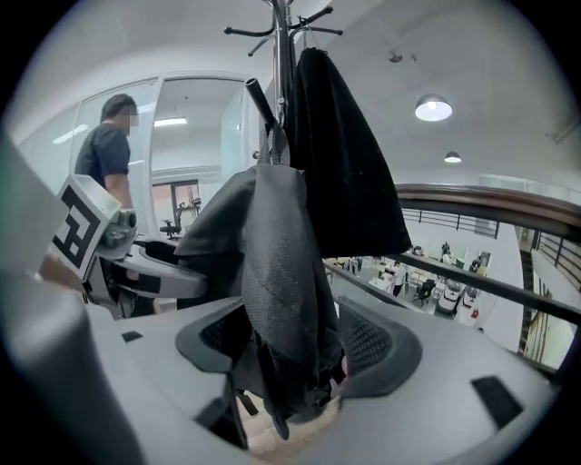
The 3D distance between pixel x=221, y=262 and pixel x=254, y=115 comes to 160 cm.
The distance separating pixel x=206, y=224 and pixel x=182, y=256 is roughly 6 cm.
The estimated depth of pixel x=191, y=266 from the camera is 13 cm.
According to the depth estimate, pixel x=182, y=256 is 13 cm from the camera.
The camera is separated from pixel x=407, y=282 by 336 cm.
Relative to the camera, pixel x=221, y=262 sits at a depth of 13 cm.
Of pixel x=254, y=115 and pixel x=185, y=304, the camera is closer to pixel x=185, y=304.
